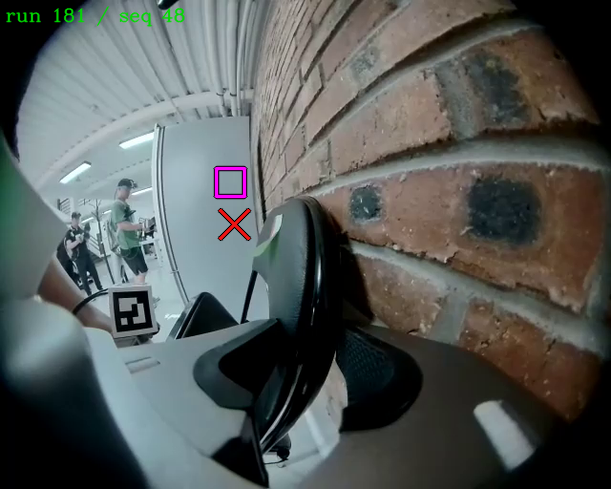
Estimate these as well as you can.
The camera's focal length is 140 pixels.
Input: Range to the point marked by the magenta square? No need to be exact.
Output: 66 cm
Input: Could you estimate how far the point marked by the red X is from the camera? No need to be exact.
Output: 72 cm
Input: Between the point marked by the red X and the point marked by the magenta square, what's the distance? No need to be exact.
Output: 22 cm
